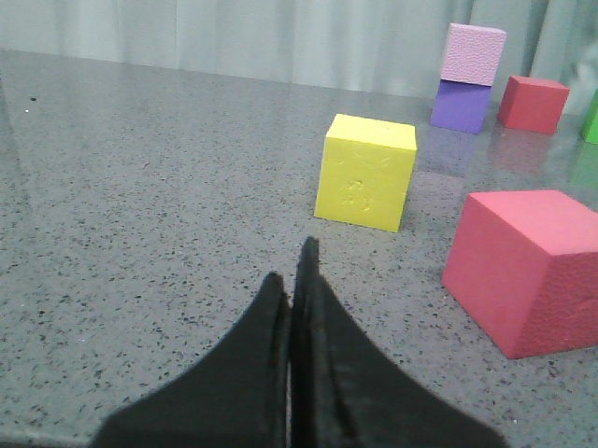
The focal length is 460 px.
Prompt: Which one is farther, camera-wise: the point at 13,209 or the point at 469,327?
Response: The point at 13,209.

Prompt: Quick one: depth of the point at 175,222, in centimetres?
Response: About 30.2 centimetres.

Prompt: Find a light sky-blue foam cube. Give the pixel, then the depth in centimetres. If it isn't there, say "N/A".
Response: N/A

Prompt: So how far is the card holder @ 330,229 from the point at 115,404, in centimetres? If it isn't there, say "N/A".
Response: N/A

